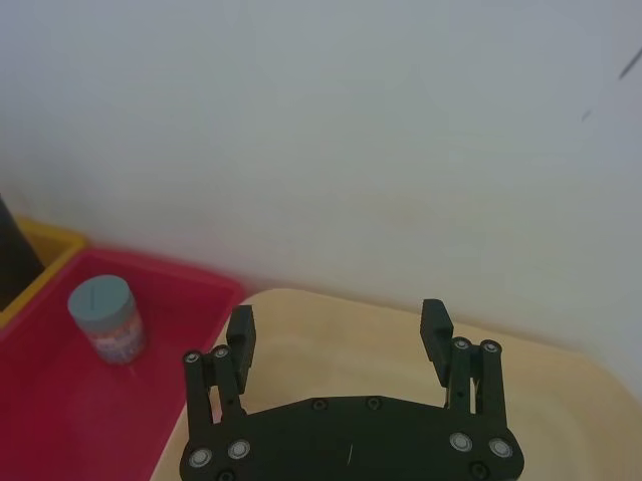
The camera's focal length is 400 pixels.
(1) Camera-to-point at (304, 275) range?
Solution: 0.384 metres.
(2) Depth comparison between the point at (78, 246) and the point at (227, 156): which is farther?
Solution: The point at (78, 246).
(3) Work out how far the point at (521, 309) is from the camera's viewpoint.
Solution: 0.351 metres.
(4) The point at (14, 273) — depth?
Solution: 0.372 metres.
